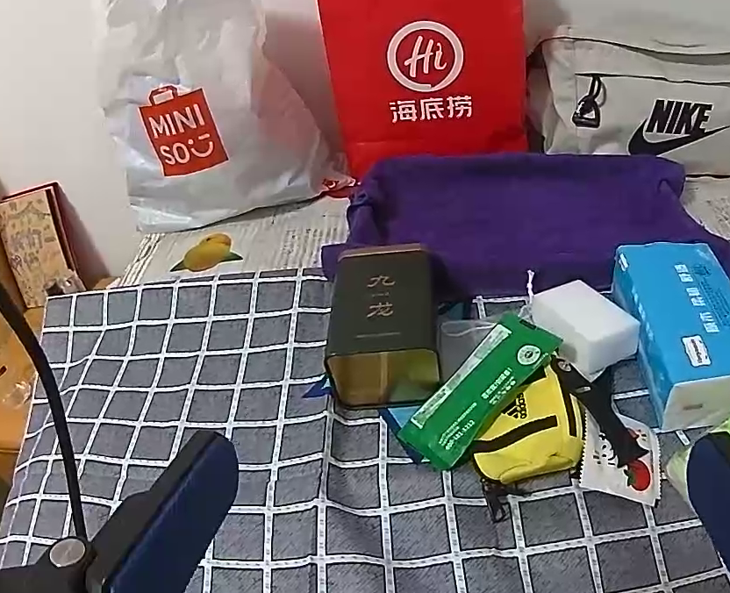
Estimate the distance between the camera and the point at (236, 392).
Around 0.436 m.
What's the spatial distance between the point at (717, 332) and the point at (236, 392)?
Around 0.374 m.
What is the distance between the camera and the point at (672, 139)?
Around 0.554 m.
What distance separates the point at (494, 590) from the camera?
Around 0.275 m.
